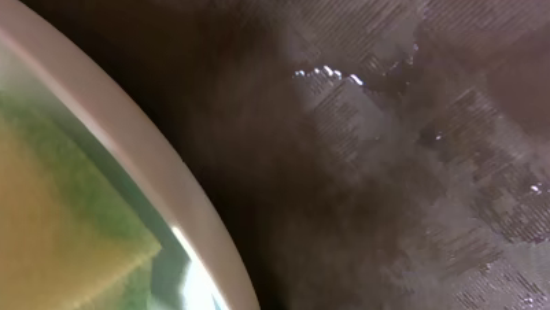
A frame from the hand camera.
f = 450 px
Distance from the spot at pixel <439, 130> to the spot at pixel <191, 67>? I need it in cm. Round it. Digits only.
4
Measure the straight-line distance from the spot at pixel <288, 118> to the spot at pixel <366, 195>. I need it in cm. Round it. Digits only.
2
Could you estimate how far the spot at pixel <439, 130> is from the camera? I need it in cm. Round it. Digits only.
6
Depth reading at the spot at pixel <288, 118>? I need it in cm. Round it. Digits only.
7
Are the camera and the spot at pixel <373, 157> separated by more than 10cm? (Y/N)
N
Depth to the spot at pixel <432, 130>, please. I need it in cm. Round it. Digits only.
6
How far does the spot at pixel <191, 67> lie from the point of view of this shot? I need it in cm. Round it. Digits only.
7
